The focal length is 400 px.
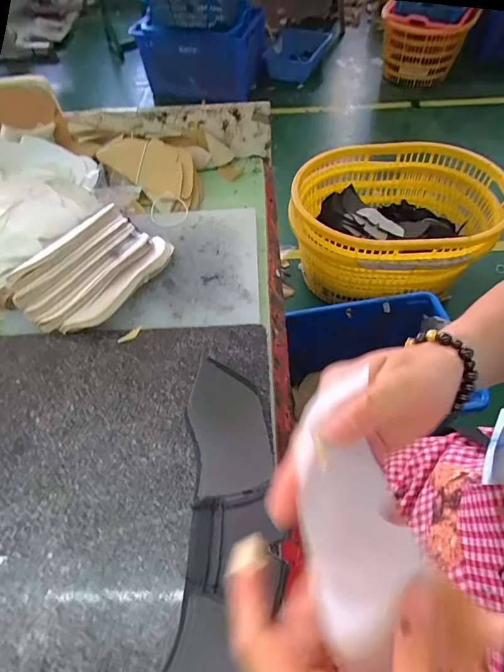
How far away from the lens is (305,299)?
4.661ft

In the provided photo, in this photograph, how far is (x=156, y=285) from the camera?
486 mm

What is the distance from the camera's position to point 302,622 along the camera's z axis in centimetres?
20.3

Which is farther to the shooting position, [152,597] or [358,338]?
[358,338]

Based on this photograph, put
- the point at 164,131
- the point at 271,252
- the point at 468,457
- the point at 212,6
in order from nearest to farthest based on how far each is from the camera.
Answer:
1. the point at 468,457
2. the point at 271,252
3. the point at 164,131
4. the point at 212,6

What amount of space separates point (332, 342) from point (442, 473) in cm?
52.9

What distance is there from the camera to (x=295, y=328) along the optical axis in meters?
0.877

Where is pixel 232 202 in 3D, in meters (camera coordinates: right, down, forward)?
(-0.029, -0.206, 0.618)

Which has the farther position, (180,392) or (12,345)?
(12,345)

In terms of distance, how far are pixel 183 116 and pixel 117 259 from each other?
0.291 metres

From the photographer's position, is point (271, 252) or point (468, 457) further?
point (271, 252)

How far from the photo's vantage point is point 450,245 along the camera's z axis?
3.461ft

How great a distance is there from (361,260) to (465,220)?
0.492 metres

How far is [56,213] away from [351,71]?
2269 millimetres

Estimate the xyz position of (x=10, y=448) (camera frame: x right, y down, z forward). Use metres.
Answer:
(-0.227, 0.106, 0.378)

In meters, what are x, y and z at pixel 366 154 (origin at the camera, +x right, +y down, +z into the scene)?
(0.372, -0.593, 1.308)

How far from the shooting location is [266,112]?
0.606 metres

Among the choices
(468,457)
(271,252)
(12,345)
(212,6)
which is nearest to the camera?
(468,457)

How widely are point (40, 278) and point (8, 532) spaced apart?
24.8 centimetres

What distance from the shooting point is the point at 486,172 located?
4.172ft

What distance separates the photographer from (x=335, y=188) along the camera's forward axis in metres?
1.417

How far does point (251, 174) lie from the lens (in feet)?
2.055

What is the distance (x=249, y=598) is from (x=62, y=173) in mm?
621
